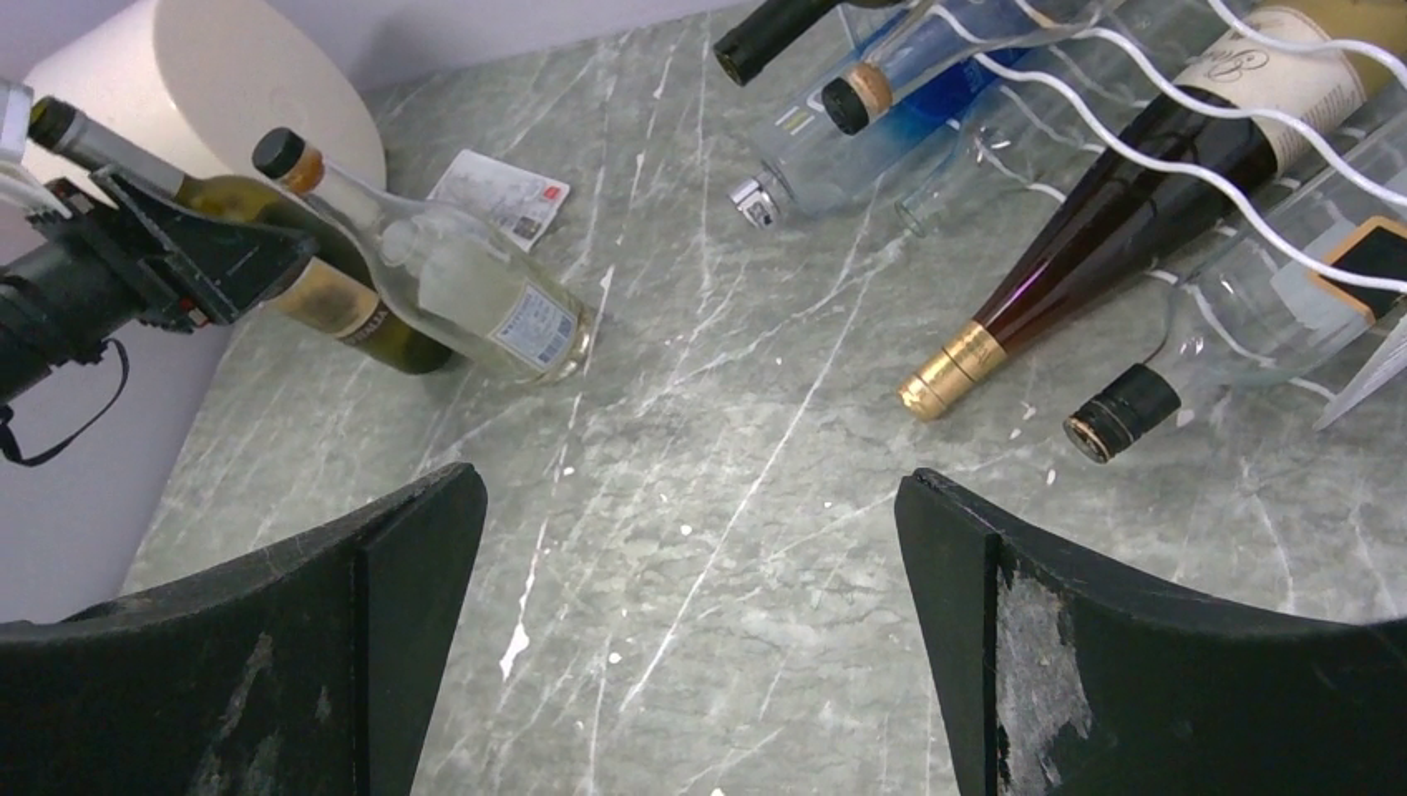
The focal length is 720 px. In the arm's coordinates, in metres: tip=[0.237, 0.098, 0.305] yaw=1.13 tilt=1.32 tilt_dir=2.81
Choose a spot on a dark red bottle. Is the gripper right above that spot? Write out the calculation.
Dark red bottle: pixel (1077, 232)
Spot straight below the gripper: (920, 633)
Offset right in the picture ≈ 0.116 m
Offset up in the picture ≈ 0.200 m
Picture right, in the arm's axes = (cos(yaw), sin(yaw)) = (cos(1.13), sin(1.13)) = (0.427, 0.904)
Picture up, in the arm's axes = (-sin(yaw), cos(yaw)) = (-0.904, 0.427)
Move = offset right × picture right + offset up × picture up = 0.116 × (0.427, 0.904) + 0.200 × (-0.904, 0.427) = (-0.131, 0.190) m
Target = tip + move = (0.237, 0.098) + (-0.131, 0.190) = (0.106, 0.288) m
Length of the move = √((-0.131)² + 0.190²) = 0.231 m
Lined up (within 0.02 m)? 0.231 ≥ 0.02, so no
